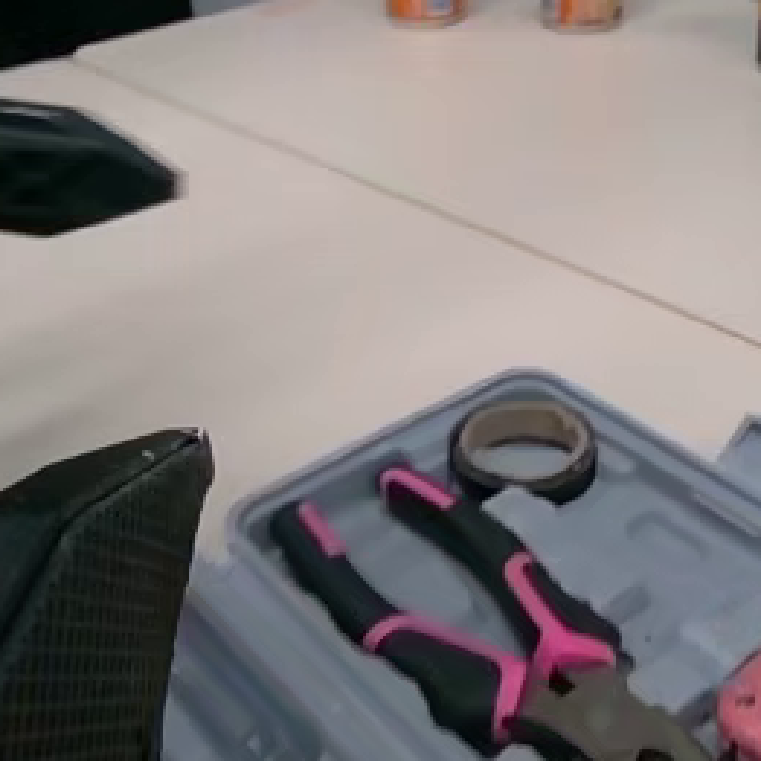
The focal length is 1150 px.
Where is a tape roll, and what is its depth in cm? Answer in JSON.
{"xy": [535, 419], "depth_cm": 35.9}
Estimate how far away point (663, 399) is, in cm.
38.6
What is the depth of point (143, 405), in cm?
39.7
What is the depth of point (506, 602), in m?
0.288
